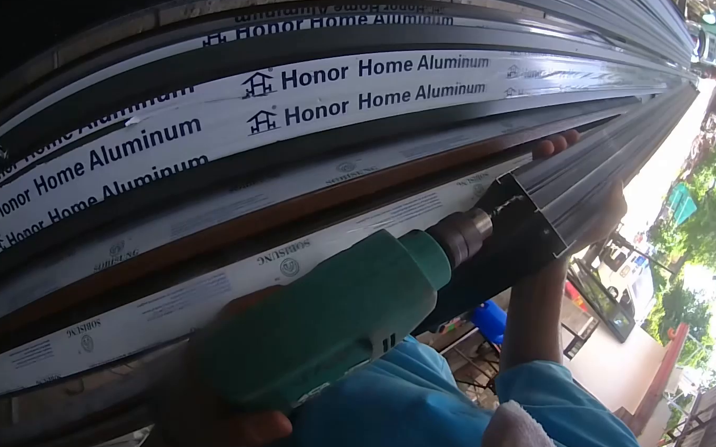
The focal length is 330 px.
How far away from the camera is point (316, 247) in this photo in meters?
0.259

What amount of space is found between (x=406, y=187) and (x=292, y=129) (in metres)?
0.119

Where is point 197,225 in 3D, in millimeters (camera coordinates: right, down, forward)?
(-115, 3, 210)

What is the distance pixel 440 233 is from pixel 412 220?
82mm

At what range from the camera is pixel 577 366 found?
311.7 cm

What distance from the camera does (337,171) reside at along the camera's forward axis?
259 millimetres

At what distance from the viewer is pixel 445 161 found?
0.288 metres

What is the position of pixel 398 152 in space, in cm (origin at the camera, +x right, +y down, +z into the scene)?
(3.5, -6.2, 27.5)

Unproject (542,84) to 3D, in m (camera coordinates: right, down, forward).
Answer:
(0.203, -0.158, 0.297)

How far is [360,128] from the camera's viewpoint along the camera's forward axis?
0.848 feet

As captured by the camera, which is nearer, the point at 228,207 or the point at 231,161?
the point at 231,161

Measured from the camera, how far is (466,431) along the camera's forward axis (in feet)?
0.643

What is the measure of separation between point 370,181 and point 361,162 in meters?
0.022

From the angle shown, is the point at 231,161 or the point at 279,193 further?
the point at 279,193

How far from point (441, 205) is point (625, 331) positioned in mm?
5622

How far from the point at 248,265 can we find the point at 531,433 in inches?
8.84

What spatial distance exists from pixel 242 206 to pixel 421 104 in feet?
0.521

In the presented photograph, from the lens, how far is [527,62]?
267 millimetres

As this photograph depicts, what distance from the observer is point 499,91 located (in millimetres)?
271

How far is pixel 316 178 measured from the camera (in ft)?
0.826
